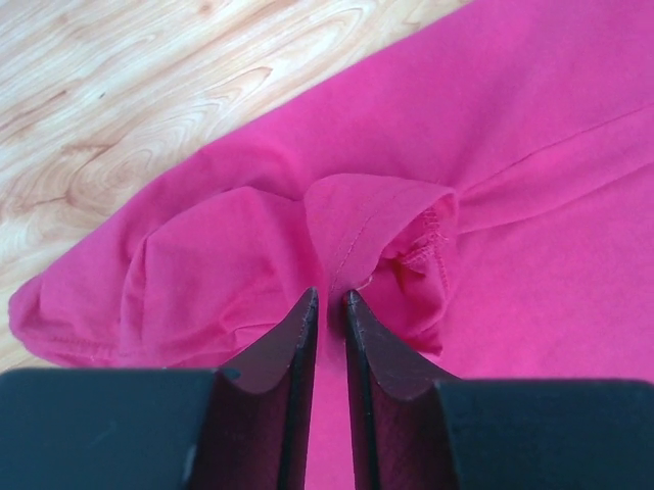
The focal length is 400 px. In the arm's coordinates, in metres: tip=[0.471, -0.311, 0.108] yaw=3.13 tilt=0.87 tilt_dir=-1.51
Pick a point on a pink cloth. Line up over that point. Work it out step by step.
Pink cloth: at (462, 179)
Going straight down, the gripper lands at: (345, 283)
Error right in the image: about 0.064 m
Error up in the image: about 0.060 m
Image right, in the arm's axes = (cos(yaw), sin(yaw)) = (cos(3.13), sin(3.13)) = (-1.000, 0.012)
Image up, in the arm's axes = (-sin(yaw), cos(yaw)) = (-0.012, -1.000)
Move = error right * image right + error up * image up = 0.064 * (-1.000, 0.012) + 0.060 * (-0.012, -1.000) = (-0.065, -0.059) m
Target = tip + move = (0.471, -0.311) + (-0.065, -0.059) = (0.406, -0.370) m
Distance to move = sqrt((-0.065)^2 + (-0.059)^2) = 0.088 m
Lined up to begin with (within 0.02 m)? 0.088 >= 0.02, so no
